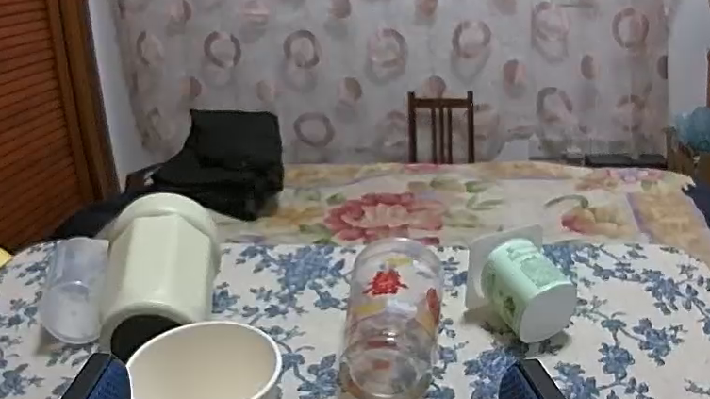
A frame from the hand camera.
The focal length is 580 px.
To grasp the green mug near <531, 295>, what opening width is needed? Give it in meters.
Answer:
Maybe 0.048 m.
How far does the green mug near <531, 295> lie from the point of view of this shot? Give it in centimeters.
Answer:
33.9 cm.
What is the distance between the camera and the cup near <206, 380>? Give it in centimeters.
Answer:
Roughly 26.2 cm from the viewpoint.
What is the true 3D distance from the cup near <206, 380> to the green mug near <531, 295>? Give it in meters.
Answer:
About 0.202 m.
